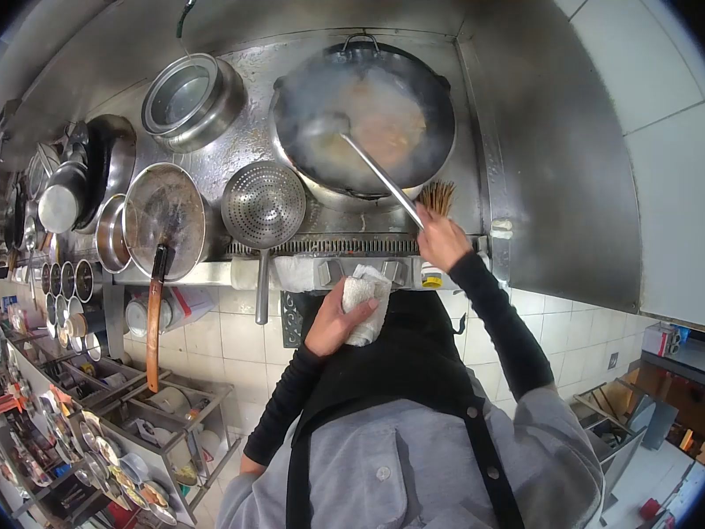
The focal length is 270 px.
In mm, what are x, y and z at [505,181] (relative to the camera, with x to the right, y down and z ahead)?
(459, -250, 695)

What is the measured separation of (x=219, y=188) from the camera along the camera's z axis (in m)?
0.781

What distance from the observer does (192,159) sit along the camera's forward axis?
773mm

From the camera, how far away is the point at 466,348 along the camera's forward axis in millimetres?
1517

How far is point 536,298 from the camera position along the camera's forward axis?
4.896ft

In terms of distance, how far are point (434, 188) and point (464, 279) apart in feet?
1.128

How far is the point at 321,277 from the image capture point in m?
0.707

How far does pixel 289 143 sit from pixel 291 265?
319mm

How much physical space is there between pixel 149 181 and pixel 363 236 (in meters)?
0.619

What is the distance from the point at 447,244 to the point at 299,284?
42.8 cm

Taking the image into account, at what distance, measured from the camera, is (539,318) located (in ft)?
4.906

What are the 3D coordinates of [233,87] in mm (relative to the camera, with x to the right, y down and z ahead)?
(-396, -602, 707)

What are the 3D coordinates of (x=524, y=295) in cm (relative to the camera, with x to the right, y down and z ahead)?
(110.6, 19.4, 148.3)

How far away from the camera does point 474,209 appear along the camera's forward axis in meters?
0.776

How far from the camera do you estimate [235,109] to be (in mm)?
746

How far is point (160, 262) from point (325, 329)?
48.0 cm

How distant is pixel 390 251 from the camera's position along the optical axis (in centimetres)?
79.5

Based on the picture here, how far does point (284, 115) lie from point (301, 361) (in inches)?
20.57
